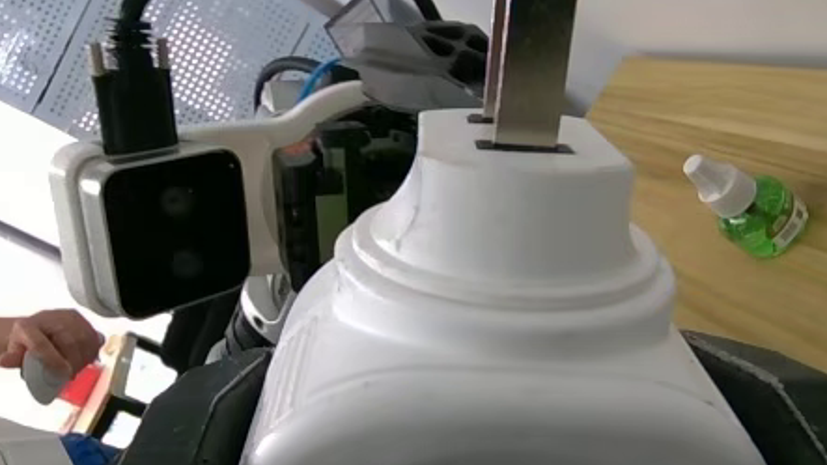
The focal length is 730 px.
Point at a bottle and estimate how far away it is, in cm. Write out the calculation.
Position in the image: (762, 215)
Endpoints: (721, 230), (758, 175)
Apparent span = √((758 − 721)² + (230 − 175)²) = 66 px
Real span ≈ 3.8 cm
Distance from the camera = focal length × real span / apparent span = 730 × 3.8 / 66 = 42.0 cm
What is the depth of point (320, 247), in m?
0.20
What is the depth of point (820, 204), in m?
0.45
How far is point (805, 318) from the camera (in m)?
0.42
